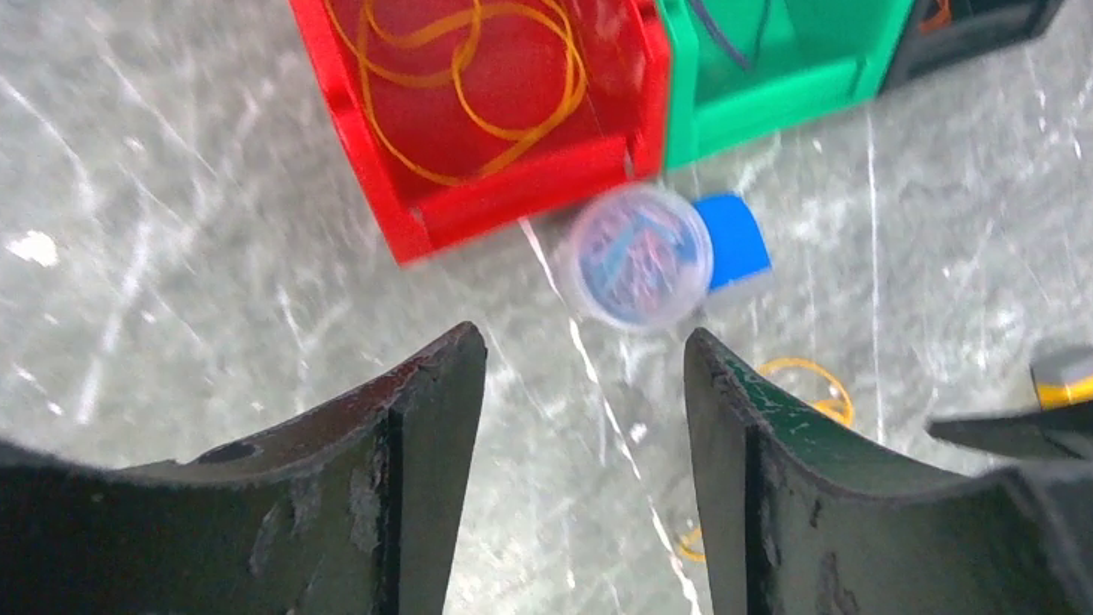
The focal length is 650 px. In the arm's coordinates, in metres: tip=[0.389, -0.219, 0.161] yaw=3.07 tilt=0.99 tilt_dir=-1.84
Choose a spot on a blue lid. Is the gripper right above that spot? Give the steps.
Blue lid: at (732, 239)
Spot straight below the gripper: (497, 321)
Error right in the image ~ 0.106 m
Error up in the image ~ 0.040 m
Image right, in the arm's axes = (cos(yaw), sin(yaw)) = (cos(3.07), sin(3.07)) = (-0.997, 0.072)
Image up, in the arm's axes = (-sin(yaw), cos(yaw)) = (-0.072, -0.997)
Move = error right * image right + error up * image up = 0.106 * (-0.997, 0.072) + 0.040 * (-0.072, -0.997) = (-0.109, -0.032) m
Goal = tip + move = (0.389, -0.219) + (-0.109, -0.032) = (0.280, -0.251) m
Distance to move = sqrt((-0.109)**2 + (-0.032)**2) = 0.114 m
Lined up (within 0.02 m)? 0.114 >= 0.02, so no
